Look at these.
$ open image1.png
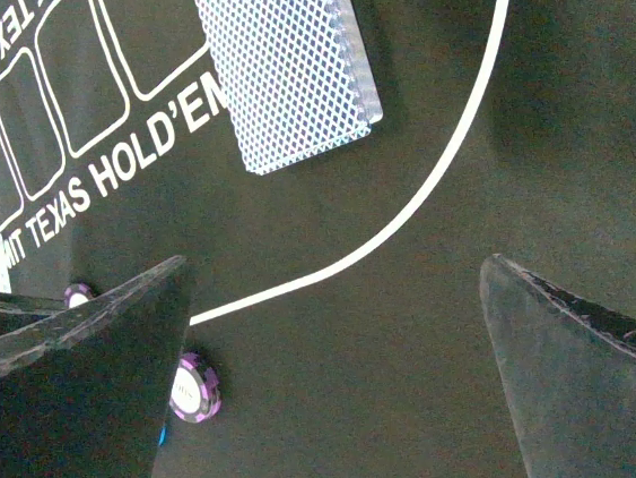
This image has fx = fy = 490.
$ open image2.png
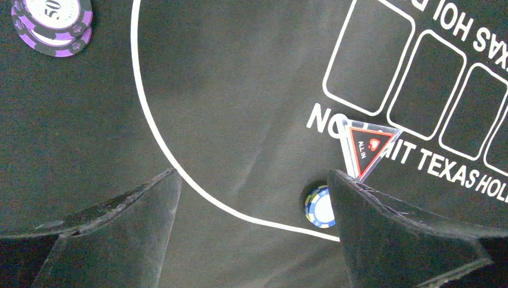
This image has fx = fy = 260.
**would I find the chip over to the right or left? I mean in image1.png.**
left

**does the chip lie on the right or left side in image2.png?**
left

